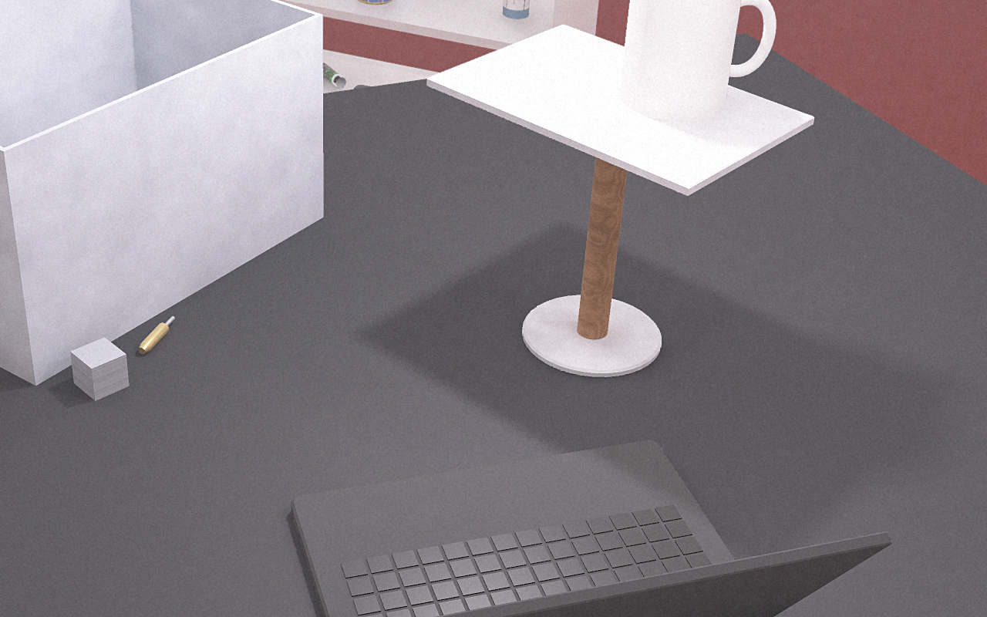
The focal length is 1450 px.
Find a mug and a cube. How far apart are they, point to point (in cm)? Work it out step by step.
Mug: pixel (685, 55), depth ≈ 113.6 cm
Cube: pixel (99, 369), depth ≈ 119.6 cm
Difference in the image plane ≈ 53.8 cm
Depth difference = 119.6 - 113.6 = 6.0 cm
Straight-line distance = sqrt(difference in the image plane^2 + depth difference^2) = sqrt(53.8^2 + 6.0^2) = 54.1 cm
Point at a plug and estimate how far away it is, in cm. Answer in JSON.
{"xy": [155, 336], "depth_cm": 127.6}
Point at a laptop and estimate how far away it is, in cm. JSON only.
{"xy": [548, 545], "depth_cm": 107.1}
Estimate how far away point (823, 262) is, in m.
1.475
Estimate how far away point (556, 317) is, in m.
1.344
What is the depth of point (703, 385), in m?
1.279
